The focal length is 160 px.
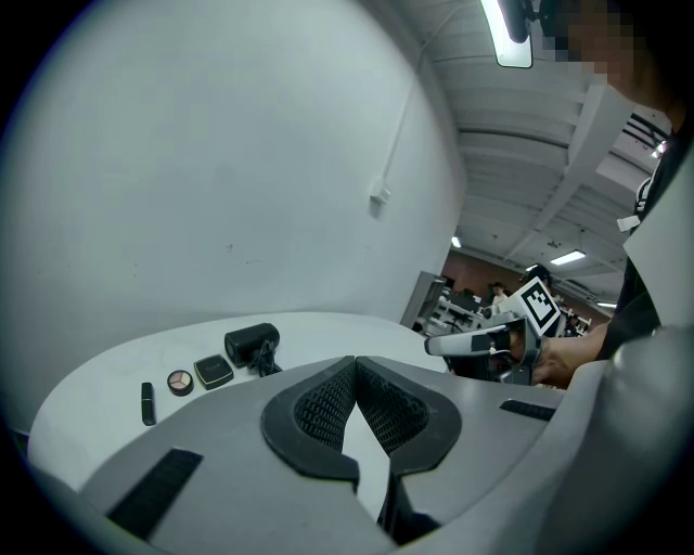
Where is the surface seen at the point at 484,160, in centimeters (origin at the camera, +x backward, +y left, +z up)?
(-142.8, -167.0, 144.9)

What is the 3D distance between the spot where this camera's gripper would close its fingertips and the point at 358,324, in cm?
61.0

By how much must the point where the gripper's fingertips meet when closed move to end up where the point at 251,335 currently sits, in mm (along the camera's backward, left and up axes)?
(-211, 227, -76)

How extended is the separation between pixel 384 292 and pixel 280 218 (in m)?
0.852

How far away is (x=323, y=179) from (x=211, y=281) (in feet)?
1.533

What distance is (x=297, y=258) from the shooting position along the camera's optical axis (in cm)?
55.4

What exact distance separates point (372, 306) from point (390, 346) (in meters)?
0.489

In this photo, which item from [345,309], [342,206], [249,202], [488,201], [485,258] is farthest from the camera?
[485,258]

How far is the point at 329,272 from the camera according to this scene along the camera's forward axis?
68.5 centimetres

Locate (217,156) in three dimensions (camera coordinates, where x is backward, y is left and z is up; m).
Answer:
(-0.272, 0.313, 0.287)

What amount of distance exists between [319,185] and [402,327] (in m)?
0.747

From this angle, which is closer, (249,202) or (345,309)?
(249,202)

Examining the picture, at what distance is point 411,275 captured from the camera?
1399 mm

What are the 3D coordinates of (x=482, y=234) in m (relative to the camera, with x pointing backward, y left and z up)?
(-3.705, -3.631, 1.175)

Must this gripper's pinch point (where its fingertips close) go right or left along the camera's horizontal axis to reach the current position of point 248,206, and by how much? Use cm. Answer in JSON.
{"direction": "left", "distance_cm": 27.8}

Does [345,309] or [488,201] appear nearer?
[345,309]

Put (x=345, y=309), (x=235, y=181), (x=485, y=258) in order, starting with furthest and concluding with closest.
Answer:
(x=485, y=258) → (x=345, y=309) → (x=235, y=181)

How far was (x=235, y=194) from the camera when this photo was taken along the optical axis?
0.343 meters

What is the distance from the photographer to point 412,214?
3.316 ft

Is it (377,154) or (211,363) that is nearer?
(211,363)

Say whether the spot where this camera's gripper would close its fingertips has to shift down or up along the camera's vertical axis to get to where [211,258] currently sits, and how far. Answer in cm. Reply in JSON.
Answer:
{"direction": "up", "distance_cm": 10.3}

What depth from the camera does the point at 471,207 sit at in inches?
106.34

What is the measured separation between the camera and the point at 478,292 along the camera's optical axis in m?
4.473

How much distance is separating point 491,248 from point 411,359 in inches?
219.89

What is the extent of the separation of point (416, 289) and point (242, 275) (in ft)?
4.996

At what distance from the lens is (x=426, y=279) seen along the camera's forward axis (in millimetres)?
1532

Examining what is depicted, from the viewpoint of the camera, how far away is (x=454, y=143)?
1165 millimetres
